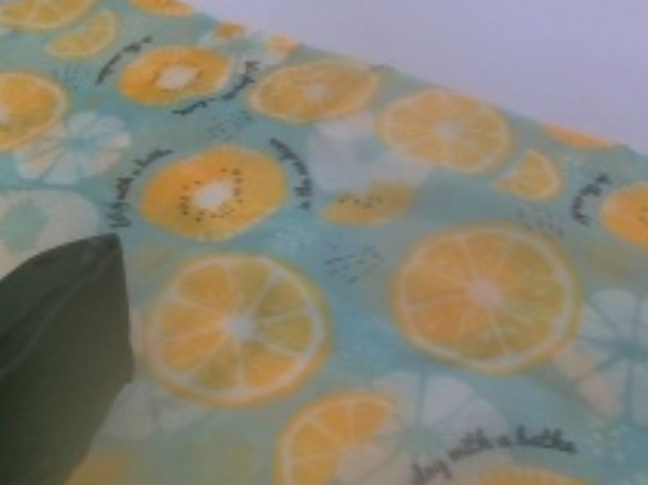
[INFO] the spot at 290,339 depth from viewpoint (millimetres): 181
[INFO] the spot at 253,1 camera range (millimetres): 336
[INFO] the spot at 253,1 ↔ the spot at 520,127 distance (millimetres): 166
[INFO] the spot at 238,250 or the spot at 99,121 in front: spot at 238,250
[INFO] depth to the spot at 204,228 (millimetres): 213
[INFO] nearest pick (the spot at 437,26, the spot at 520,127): spot at 520,127
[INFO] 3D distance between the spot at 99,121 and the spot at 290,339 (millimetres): 131
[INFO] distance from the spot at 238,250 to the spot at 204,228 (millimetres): 16
